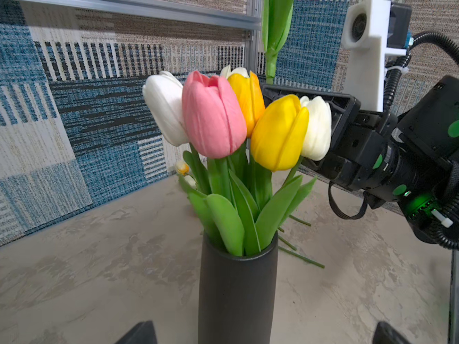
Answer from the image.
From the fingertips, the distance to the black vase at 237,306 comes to 0.128 meters.
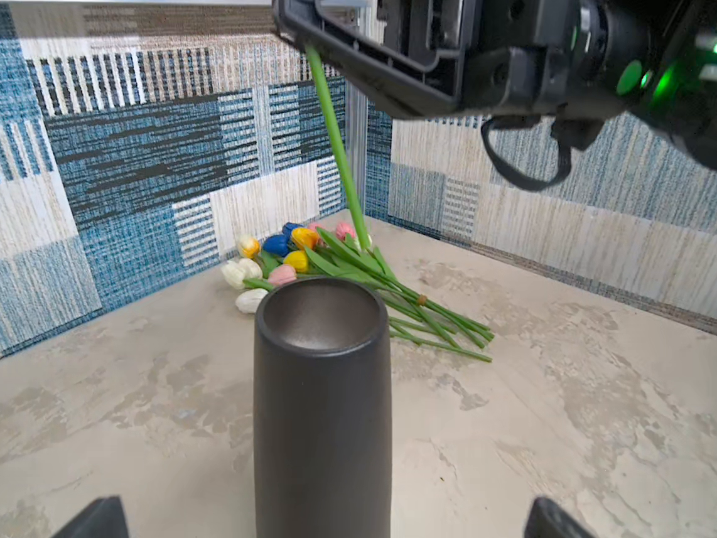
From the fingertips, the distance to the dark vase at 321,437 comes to 0.117 meters.
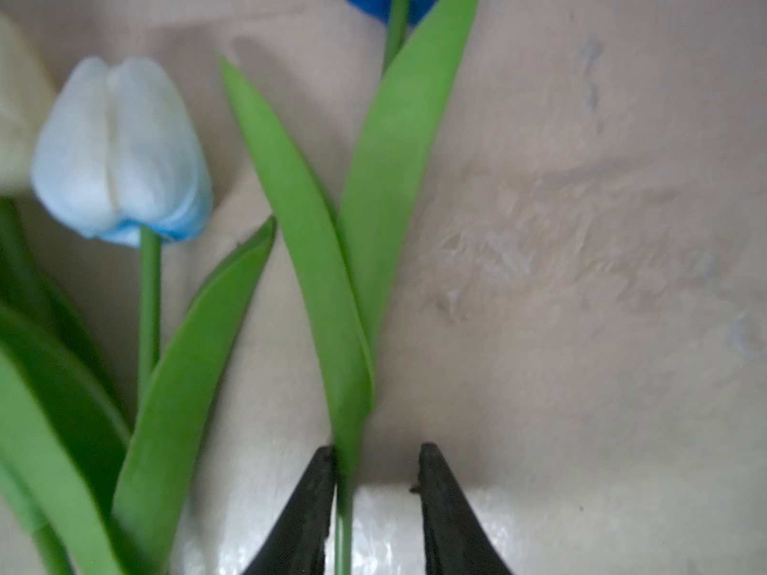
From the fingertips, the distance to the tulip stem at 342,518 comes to 0.019 meters.
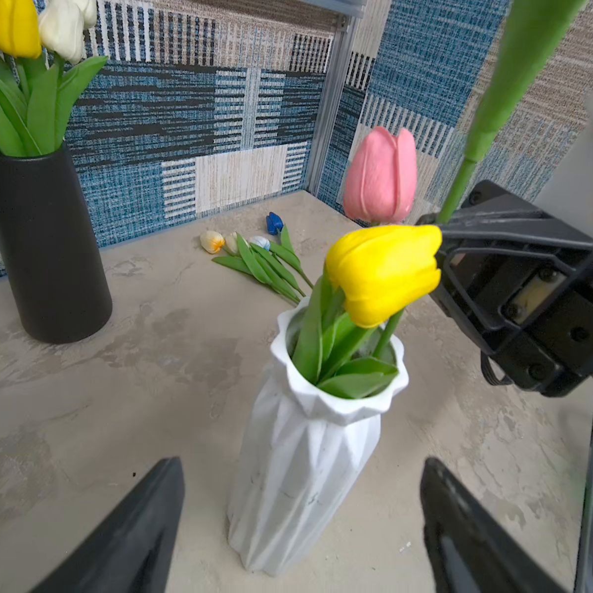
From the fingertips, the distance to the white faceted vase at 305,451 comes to 0.078 meters.
